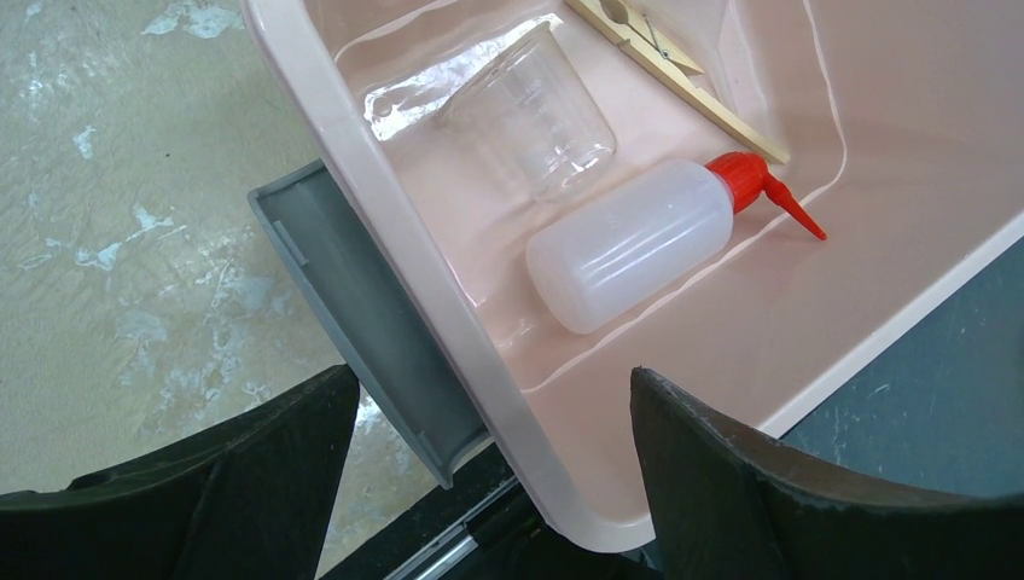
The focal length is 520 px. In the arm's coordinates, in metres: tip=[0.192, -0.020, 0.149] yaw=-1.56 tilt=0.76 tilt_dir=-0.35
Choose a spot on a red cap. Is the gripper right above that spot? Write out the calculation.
Red cap: pixel (740, 168)
Going straight down, the gripper lands at: (493, 378)
Error right in the image: about 0.175 m
Error up in the image: about 0.075 m
Image right, in the arm's axes = (cos(yaw), sin(yaw)) = (cos(-1.56), sin(-1.56)) = (0.011, -1.000)
Image up, in the arm's axes = (-sin(yaw), cos(yaw)) = (1.000, 0.011)
Move = error right * image right + error up * image up = 0.175 * (0.011, -1.000) + 0.075 * (1.000, 0.011) = (0.077, -0.174) m
Target = tip + move = (0.192, -0.020) + (0.077, -0.174) = (0.269, -0.194) m
Length of the move = sqrt(0.077^2 + (-0.174)^2) = 0.190 m
Lined up (within 0.02 m)? 0.190 >= 0.02, so no
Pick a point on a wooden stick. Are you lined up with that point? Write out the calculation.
Wooden stick: pixel (620, 33)
Going straight down, the gripper lands at: (493, 378)
Error right in the image: about 0.108 m
Error up in the image: about 0.146 m
Image right, in the arm's axes = (cos(yaw), sin(yaw)) = (cos(-1.56), sin(-1.56)) = (0.011, -1.000)
Image up, in the arm's axes = (-sin(yaw), cos(yaw)) = (1.000, 0.011)
Move = error right * image right + error up * image up = 0.108 * (0.011, -1.000) + 0.146 * (1.000, 0.011) = (0.147, -0.106) m
Target = tip + move = (0.192, -0.020) + (0.147, -0.106) = (0.339, -0.126) m
Length of the move = sqrt(0.147^2 + (-0.106)^2) = 0.181 m
Lined up (within 0.02 m)? 0.181 >= 0.02, so no
